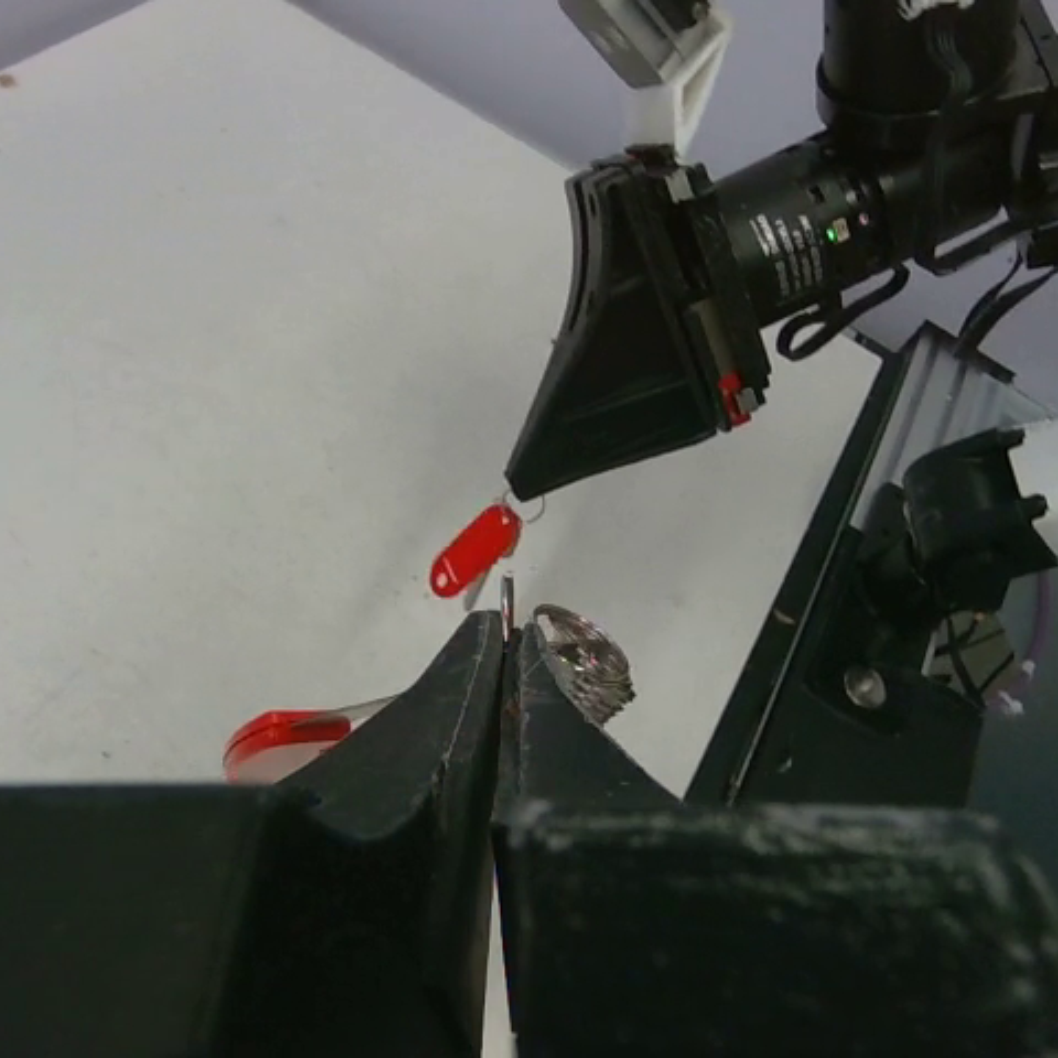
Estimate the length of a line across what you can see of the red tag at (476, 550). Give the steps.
Real span ≈ 4.7 cm
Edges: (435, 592), (515, 512)
Span in the image = √((515 − 435)² + (592 − 512)²) = 113 px
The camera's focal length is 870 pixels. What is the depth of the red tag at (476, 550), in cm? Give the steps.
Distance = focal length × real span / span in the image = 870 × 4.7 / 113 = 36.2 cm
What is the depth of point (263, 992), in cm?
3.6
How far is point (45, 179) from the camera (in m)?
0.61
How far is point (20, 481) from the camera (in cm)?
49.7
